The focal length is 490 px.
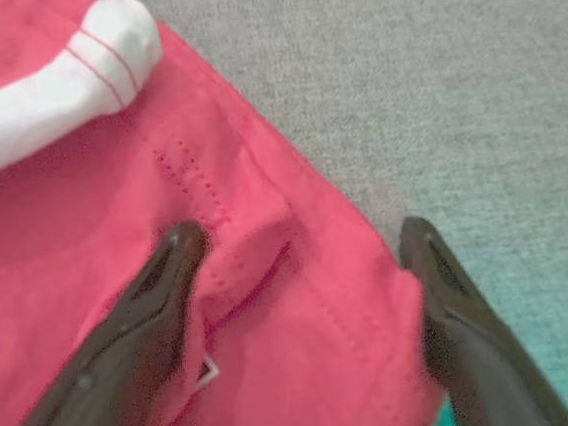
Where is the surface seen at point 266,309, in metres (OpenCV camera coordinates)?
(-0.003, 0.018, 0.094)

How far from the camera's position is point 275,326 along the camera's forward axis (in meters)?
0.092

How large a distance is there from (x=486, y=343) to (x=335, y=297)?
0.093ft

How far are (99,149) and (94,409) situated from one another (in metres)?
0.059

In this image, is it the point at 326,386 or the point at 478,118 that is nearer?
the point at 326,386

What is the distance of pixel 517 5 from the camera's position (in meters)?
0.133

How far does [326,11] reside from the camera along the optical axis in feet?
0.441

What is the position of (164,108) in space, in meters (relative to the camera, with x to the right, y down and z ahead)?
(-0.026, -0.023, 0.108)

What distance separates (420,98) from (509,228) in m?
0.038

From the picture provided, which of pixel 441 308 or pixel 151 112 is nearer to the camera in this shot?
pixel 441 308

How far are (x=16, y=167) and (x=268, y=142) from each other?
5.4cm

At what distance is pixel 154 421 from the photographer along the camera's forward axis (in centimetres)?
8.2

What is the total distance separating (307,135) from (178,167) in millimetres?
32

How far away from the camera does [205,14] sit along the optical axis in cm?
13.5

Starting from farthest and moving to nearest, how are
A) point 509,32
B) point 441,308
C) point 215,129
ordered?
1. point 509,32
2. point 215,129
3. point 441,308

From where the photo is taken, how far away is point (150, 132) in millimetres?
107

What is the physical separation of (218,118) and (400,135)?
0.043 meters

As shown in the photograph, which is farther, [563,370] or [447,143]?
[447,143]

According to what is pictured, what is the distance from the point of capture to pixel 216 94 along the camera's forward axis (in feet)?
0.373

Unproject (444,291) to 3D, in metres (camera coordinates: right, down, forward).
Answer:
(0.027, 0.013, 0.084)

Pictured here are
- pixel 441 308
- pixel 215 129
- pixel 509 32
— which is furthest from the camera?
pixel 509 32

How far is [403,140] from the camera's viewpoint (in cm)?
11.7

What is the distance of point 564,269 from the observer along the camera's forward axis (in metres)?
0.103
